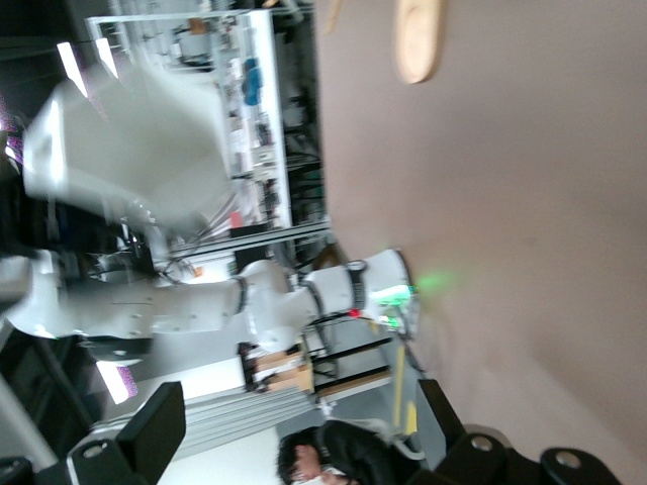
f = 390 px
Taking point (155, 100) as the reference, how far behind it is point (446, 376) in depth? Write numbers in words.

Six hundred fifty-eight millimetres

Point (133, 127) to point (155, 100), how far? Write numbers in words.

Twenty-six millimetres

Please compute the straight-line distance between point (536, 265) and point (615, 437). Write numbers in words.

Two hundred thirty-four millimetres

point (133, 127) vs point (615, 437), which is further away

Point (615, 437)

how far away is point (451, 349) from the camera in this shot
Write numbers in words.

Eight hundred seventy-six millimetres

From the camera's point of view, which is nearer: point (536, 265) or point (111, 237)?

Point (111, 237)

